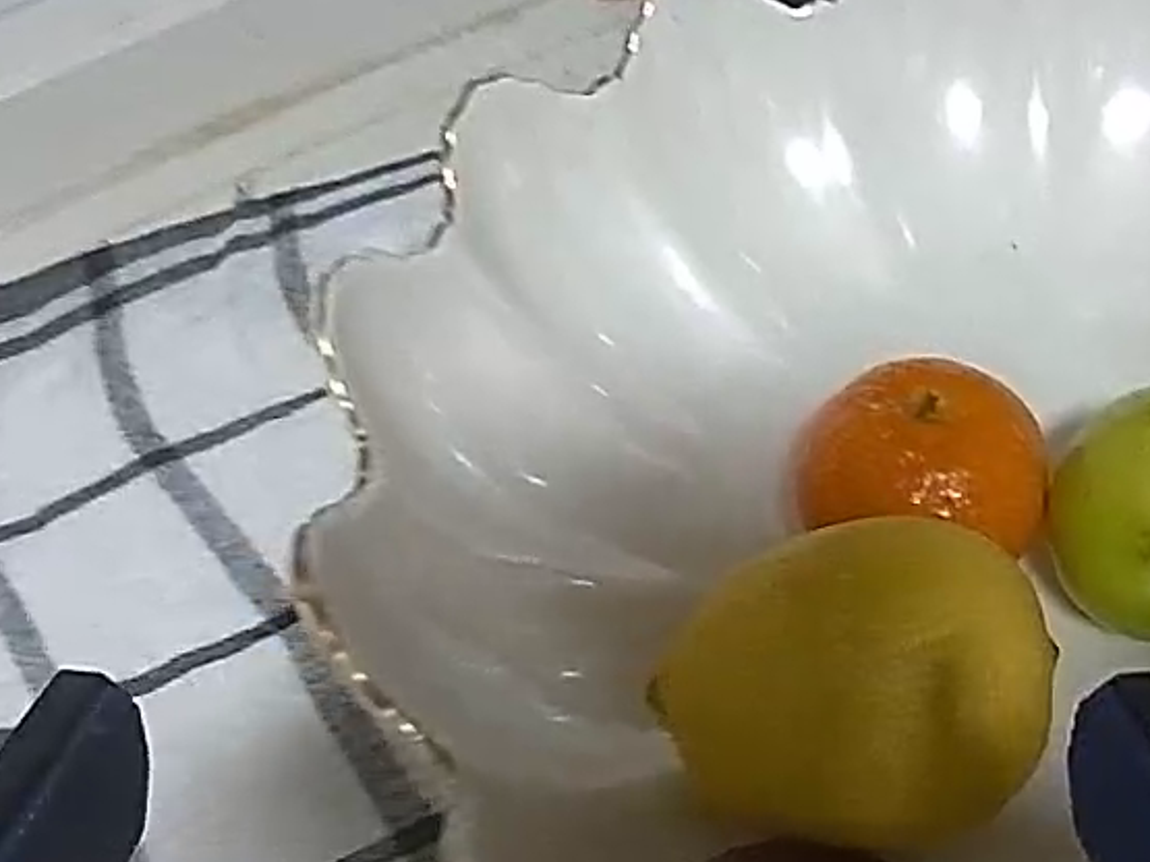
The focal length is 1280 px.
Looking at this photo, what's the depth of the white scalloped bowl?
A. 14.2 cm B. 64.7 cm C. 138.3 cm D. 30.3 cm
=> D
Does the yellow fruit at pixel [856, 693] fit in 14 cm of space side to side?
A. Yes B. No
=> A
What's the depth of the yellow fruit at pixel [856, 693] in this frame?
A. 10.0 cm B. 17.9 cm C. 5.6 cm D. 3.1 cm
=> B
